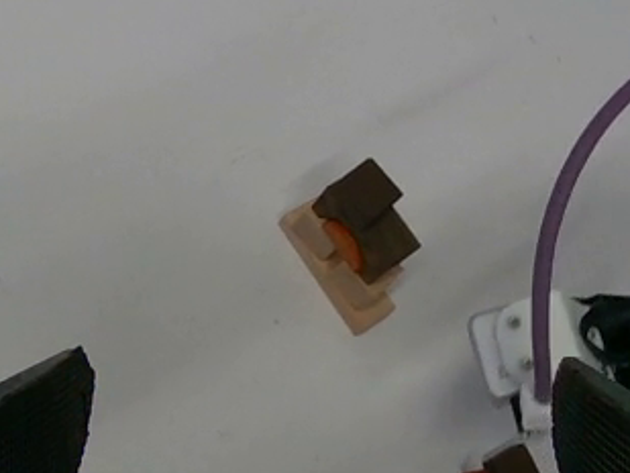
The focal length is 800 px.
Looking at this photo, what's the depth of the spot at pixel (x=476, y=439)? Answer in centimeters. 51.9 cm.
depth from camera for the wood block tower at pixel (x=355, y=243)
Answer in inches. 18.3 in.
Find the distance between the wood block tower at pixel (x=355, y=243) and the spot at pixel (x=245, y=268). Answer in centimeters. 8.1 cm.
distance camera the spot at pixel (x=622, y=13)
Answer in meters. 0.723 m.
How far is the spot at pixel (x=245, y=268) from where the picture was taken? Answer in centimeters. 50.7 cm.
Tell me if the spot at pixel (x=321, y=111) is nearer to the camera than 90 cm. Yes.
